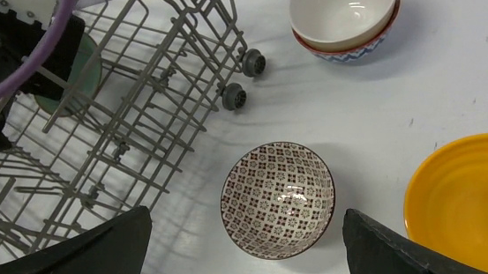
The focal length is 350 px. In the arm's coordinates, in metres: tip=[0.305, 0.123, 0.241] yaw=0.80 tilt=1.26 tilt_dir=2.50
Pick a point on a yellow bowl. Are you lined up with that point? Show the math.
Yellow bowl: at (475, 202)
Spot straight below the gripper: (342, 267)
Offset right in the image: about 0.122 m
Offset up in the image: about 0.046 m
Image right, in the arm's axes = (cos(yaw), sin(yaw)) = (cos(0.80), sin(0.80)) = (0.697, 0.717)
Image up, in the arm's axes = (-sin(yaw), cos(yaw)) = (-0.717, 0.697)
Move = offset right * image right + offset up * image up = 0.122 * (0.697, 0.717) + 0.046 * (-0.717, 0.697) = (0.052, 0.120) m
New position = tip + move = (0.305, 0.123) + (0.052, 0.120) = (0.357, 0.243) m
Length of the move = sqrt(0.052^2 + 0.120^2) = 0.131 m
Lined up (within 0.02 m)? 0.131 >= 0.02, so no
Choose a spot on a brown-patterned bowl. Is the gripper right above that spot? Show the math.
Brown-patterned bowl: at (278, 197)
Spot straight below the gripper: (342, 267)
Offset right in the image: about -0.056 m
Offset up in the image: about 0.070 m
Image right, in the arm's axes = (cos(yaw), sin(yaw)) = (cos(0.80), sin(0.80)) = (0.697, 0.717)
Image up, in the arm's axes = (-sin(yaw), cos(yaw)) = (-0.717, 0.697)
Move = offset right * image right + offset up * image up = -0.056 * (0.697, 0.717) + 0.070 * (-0.717, 0.697) = (-0.089, 0.009) m
New position = tip + move = (0.305, 0.123) + (-0.089, 0.009) = (0.216, 0.132) m
Length of the move = sqrt((-0.089)^2 + 0.009^2) = 0.089 m
Lined up (within 0.02 m)? 0.089 >= 0.02, so no
